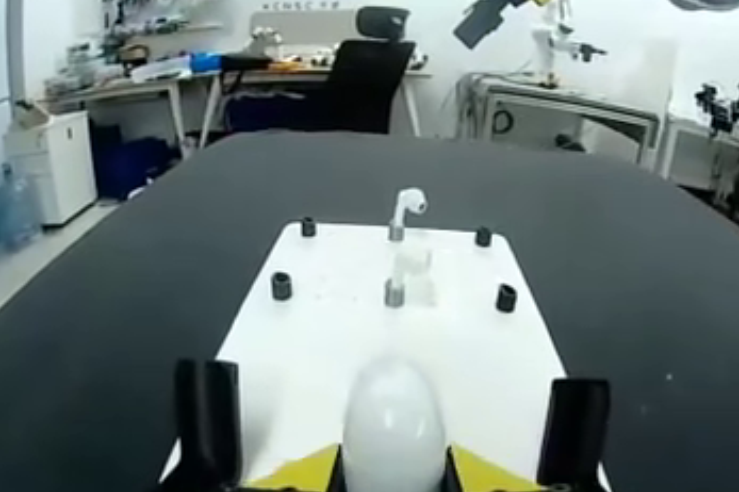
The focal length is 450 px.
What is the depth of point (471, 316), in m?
0.23
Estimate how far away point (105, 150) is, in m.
2.35
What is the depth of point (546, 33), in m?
2.30
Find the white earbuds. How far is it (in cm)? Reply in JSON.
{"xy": [412, 199], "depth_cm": 29.1}
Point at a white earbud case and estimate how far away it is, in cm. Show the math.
Location: (392, 420)
Endpoints: (343, 460), (444, 460)
Size in pixels = 444 - 343 = 101 px
Actual size: about 2.5 cm
Distance = focal length * actual size / size in pixels = 450 * 2.5 / 101 = 11.1 cm
